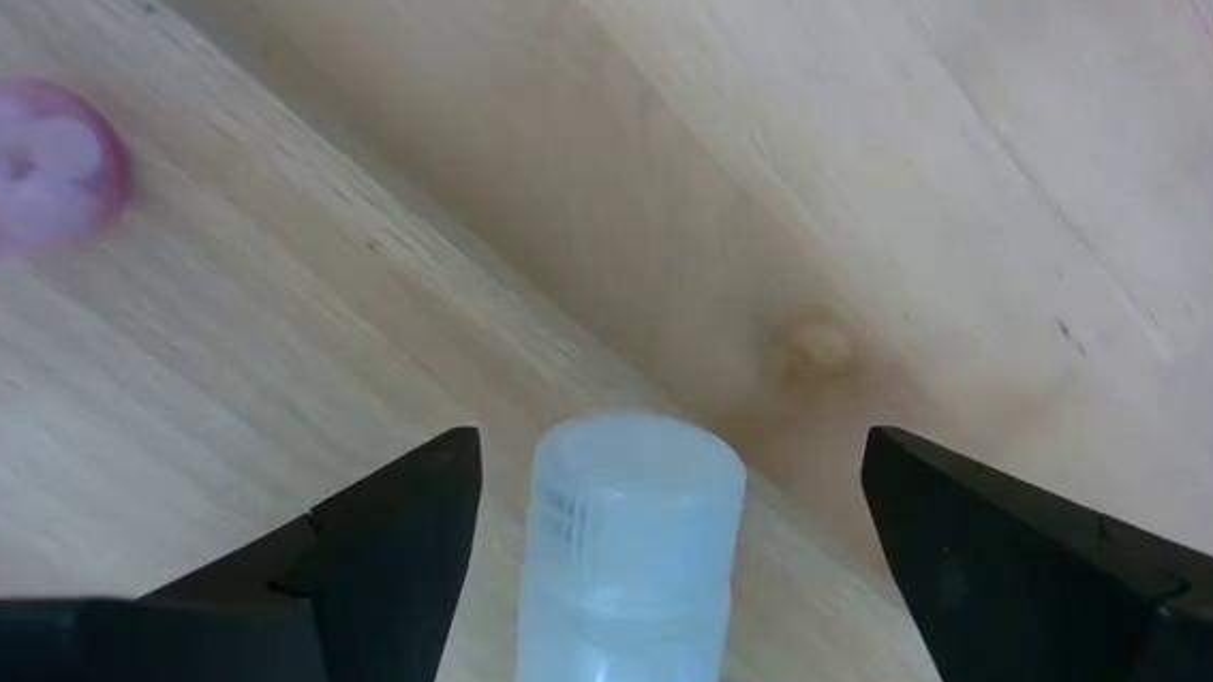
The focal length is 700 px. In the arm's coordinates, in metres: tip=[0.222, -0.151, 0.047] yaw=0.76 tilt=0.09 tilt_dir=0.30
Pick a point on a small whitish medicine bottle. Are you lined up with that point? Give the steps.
Small whitish medicine bottle: pixel (638, 482)
Going straight down, the gripper lands at: (663, 461)
Offset right in the picture ≈ -0.006 m
Offset up in the picture ≈ 0.004 m
Picture right, in the arm's axes = (cos(yaw), sin(yaw)) = (cos(0.76), sin(0.76)) = (0.725, 0.689)
Picture up, in the arm's axes = (-sin(yaw), cos(yaw)) = (-0.689, 0.725)
Move = offset right × picture right + offset up × picture up = -0.006 × (0.725, 0.689) + 0.004 × (-0.689, 0.725) = (-0.007, -0.001) m
Goal = tip + move = (0.222, -0.151) + (-0.007, -0.001) = (0.215, -0.152) m
Length of the move = √((-0.007)² + (-0.001)²) = 0.007 m
Lined up (within 0.02 m)? 0.007 < 0.02, so yes
